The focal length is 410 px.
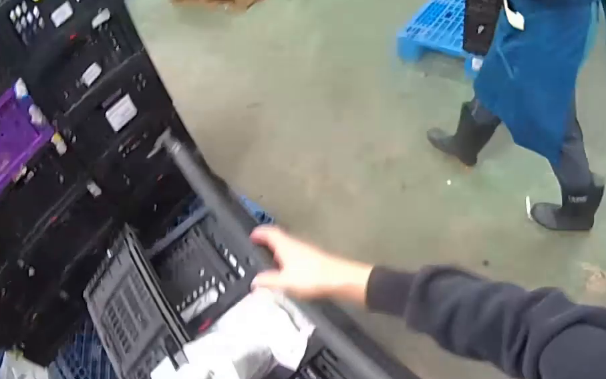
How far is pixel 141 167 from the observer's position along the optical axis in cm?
137.1

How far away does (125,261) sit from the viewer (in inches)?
27.23

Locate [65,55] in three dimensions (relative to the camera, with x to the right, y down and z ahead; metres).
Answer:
(-0.718, -0.356, 1.011)

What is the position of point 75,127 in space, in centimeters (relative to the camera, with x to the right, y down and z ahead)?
(-71.3, -16.7, 111.4)

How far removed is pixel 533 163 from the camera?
59.85 inches

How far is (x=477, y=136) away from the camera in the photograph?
1424 millimetres

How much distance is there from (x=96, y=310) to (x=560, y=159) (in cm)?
124.1

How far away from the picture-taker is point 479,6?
1.526m

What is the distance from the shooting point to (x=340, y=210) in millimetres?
1630

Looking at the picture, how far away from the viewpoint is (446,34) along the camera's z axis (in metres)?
1.847

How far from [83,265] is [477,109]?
1543 mm

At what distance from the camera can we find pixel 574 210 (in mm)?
1170

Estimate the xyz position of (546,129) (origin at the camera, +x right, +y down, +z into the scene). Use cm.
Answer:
(67.5, -16.2, 99.2)

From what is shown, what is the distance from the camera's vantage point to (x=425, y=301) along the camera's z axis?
1.218 ft
